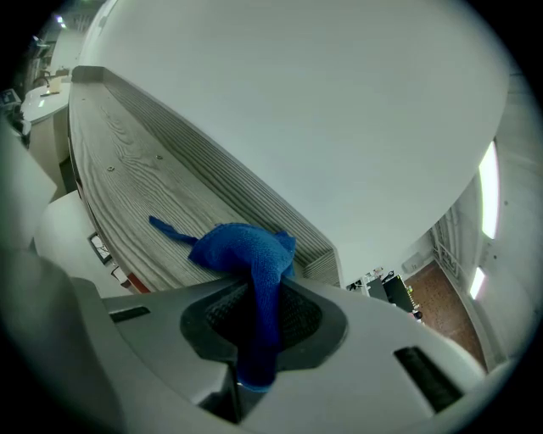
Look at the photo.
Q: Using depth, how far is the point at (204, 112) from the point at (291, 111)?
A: About 105 millimetres
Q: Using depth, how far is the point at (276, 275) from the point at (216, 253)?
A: About 52 millimetres
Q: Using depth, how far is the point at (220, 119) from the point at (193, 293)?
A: About 168 millimetres
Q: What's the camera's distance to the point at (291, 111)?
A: About 108 millimetres
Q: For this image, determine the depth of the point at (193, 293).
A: About 58 millimetres
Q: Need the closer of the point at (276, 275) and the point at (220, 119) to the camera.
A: The point at (276, 275)
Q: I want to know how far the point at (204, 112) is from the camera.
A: About 123 millimetres
